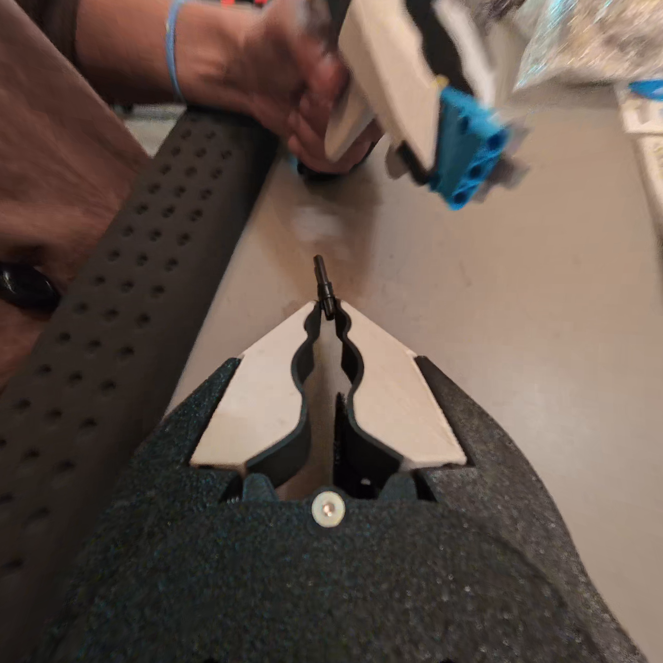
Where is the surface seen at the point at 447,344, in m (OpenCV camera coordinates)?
(0.072, 0.008, 0.172)

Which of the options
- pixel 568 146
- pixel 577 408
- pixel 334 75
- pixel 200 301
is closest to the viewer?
pixel 334 75

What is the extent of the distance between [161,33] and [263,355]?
0.29 metres

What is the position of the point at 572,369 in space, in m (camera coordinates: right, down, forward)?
(0.137, 0.022, 0.159)

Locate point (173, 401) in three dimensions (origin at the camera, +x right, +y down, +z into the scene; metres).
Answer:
(-0.100, 0.044, 0.176)

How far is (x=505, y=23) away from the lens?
28.6 centimetres

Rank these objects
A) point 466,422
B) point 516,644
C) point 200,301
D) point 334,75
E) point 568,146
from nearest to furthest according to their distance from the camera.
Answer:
point 516,644 → point 466,422 → point 334,75 → point 200,301 → point 568,146

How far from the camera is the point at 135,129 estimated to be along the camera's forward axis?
1.11m

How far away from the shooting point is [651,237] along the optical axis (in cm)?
18.3

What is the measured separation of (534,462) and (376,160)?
0.24 m

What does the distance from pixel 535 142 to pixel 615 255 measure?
4.46 inches

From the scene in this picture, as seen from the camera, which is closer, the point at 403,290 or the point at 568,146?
the point at 403,290

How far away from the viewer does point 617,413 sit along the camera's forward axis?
0.485 ft

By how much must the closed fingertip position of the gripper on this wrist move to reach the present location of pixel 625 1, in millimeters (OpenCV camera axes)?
(216, -226, 51)

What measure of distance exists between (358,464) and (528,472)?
0.04 m

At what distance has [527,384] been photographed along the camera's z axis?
0.519 feet

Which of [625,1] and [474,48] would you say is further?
[625,1]

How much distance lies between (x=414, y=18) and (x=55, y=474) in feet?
0.96

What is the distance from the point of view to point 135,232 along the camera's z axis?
0.20m

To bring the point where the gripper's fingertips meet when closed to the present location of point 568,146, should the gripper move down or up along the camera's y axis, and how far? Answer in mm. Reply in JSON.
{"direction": "up", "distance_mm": 130}

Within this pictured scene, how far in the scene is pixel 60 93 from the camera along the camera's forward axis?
0.19 metres

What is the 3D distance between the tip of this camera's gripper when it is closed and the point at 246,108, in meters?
0.20

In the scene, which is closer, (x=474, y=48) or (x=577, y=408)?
(x=474, y=48)

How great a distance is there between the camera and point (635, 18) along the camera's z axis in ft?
0.66

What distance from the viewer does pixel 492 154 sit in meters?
0.08

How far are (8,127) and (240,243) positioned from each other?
0.15 meters

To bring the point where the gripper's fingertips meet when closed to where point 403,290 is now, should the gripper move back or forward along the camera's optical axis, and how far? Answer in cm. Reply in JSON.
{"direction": "forward", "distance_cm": 3.7}
